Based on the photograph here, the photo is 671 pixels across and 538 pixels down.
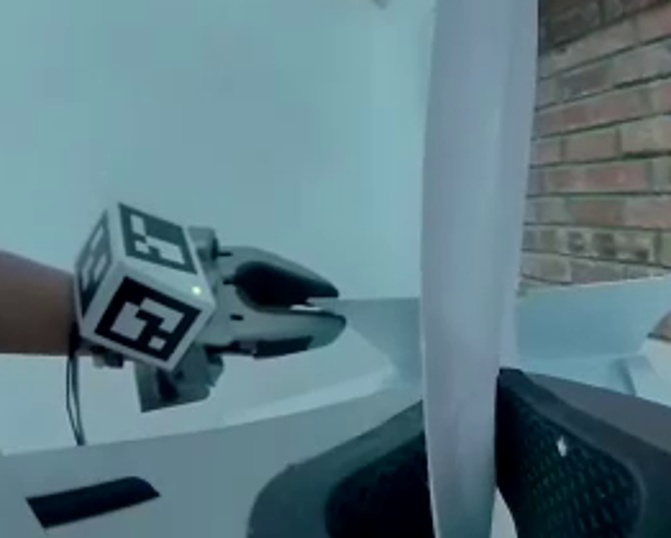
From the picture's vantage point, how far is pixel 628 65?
1.330 feet

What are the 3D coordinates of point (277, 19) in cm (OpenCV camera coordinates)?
(-15.7, -51.5, 75.3)

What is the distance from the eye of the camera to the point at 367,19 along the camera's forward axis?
0.785 m

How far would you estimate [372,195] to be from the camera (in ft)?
2.837

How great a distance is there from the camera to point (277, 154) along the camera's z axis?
810 mm

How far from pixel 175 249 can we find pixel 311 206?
23.01 inches

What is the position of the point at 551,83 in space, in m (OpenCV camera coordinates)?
(0.379, -0.338, 0.570)

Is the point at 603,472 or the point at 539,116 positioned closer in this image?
the point at 603,472

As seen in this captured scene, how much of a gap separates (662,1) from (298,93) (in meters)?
0.708

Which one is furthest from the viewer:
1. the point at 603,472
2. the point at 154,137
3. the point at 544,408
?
the point at 154,137

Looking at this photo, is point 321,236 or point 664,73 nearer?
point 664,73

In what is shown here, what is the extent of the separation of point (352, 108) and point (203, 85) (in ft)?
1.024

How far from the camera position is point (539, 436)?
81 mm

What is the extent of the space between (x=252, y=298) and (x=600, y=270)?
1.796 feet

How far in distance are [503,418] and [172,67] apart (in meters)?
0.857

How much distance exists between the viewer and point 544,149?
2.060 ft

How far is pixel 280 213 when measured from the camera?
0.833 m

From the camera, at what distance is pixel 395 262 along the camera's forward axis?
90.4cm

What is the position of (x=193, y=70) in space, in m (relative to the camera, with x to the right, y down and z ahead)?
(-0.307, -0.375, 0.745)

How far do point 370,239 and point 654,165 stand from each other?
60.6 cm

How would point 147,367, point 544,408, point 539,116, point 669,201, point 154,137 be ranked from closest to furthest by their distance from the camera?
point 544,408, point 147,367, point 669,201, point 539,116, point 154,137

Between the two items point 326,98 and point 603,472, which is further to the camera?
point 326,98

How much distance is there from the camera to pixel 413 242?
81.1 cm
